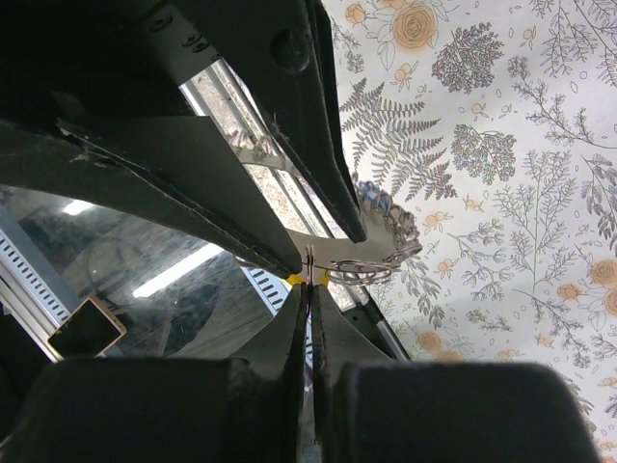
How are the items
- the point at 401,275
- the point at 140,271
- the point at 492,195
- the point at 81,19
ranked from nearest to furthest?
the point at 81,19
the point at 492,195
the point at 401,275
the point at 140,271

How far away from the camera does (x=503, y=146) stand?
371 millimetres

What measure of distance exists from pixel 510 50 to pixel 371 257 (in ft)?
0.959

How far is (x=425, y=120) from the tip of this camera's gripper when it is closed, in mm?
291

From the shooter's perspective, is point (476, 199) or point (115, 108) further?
point (476, 199)

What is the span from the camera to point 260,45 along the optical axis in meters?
0.067

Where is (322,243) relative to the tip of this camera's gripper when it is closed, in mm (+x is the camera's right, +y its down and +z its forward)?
(5, -15, 22)

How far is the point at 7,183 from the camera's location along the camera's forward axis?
0.243ft

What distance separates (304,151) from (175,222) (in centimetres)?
4.0

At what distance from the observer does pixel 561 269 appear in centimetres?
40.2

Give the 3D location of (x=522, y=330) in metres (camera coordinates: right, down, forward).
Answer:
(0.246, 0.111, 0.438)

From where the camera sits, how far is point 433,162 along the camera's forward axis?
1.291ft

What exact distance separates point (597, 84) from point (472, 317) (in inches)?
10.52

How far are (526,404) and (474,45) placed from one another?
391 millimetres

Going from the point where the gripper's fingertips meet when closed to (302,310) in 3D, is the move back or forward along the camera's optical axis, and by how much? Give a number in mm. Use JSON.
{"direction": "back", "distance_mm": 37}

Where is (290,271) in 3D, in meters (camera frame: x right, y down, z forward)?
(-0.008, 0.013, 0.137)

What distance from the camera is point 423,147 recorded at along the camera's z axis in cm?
39.0

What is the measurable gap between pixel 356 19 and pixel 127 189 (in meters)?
0.349

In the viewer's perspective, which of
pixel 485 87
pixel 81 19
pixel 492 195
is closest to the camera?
pixel 81 19

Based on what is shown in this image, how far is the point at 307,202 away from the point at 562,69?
0.279 m

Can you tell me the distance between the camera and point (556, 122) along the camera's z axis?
35.2cm

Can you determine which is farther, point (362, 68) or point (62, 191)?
point (362, 68)

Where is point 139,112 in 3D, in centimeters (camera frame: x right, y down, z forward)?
(-4.3, -3.1, 9.3)

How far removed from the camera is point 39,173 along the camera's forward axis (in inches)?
2.93

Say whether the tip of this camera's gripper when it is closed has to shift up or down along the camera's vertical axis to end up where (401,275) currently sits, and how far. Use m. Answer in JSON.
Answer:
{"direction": "down", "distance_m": 0.029}

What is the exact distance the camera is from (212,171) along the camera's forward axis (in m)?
0.113

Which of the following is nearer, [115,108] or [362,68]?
[115,108]
